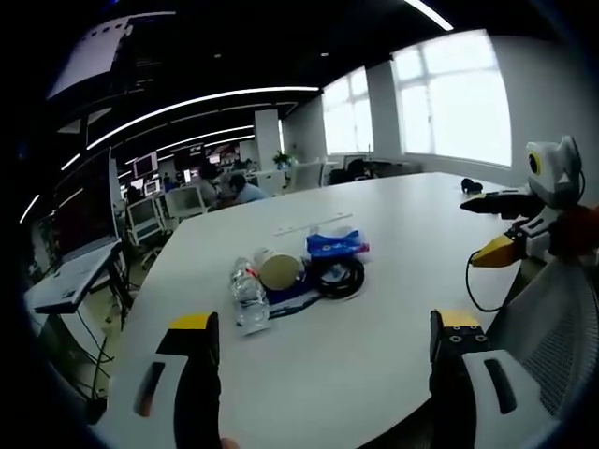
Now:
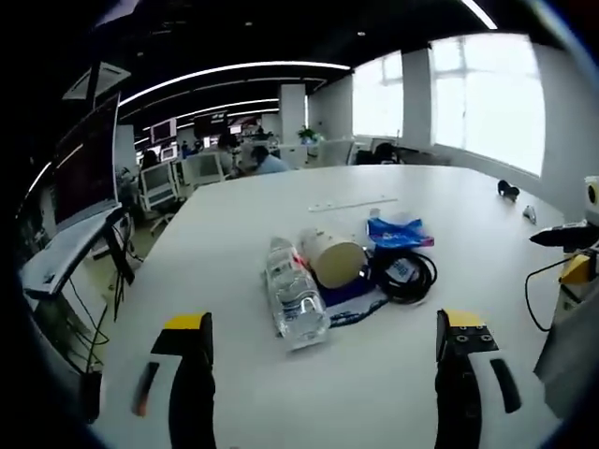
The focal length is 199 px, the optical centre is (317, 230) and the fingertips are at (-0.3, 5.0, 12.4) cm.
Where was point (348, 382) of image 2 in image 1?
[284, 354]
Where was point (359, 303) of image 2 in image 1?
[299, 300]
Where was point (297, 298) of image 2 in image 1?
[250, 298]
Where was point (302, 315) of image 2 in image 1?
[253, 309]
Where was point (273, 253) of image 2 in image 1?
[235, 269]
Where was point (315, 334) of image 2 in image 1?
[262, 322]
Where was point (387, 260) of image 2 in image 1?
[323, 266]
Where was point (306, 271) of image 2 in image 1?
[254, 278]
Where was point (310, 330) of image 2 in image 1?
[258, 319]
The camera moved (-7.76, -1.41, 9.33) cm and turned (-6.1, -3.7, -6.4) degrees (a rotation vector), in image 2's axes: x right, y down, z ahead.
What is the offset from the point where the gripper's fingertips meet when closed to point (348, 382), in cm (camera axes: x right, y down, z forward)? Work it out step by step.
Match in image 1: (284, 354)
Lens distortion: too large to triangulate
Depth ~ 15.4 cm
Right of the camera ~ 3.1 cm
Down from the camera ~ 15.1 cm
Offset = (right, down, depth) - fingertips = (3.1, 15.1, 15.4) - (-0.3, 5.0, 12.4) = (3.4, 10.1, 3.0) cm
Between the fingers? no
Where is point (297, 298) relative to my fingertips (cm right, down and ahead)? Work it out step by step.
Match in image 1: (250, 298)
Lens distortion: too large to triangulate
Depth ~ 20.5 cm
Right of the camera ~ -2.2 cm
Down from the camera ~ 7.4 cm
Offset = (right, down, depth) - fingertips = (-2.2, 7.4, 20.5) - (-0.3, 5.0, 12.4) = (-1.9, 2.4, 8.1) cm
Between the fingers? no
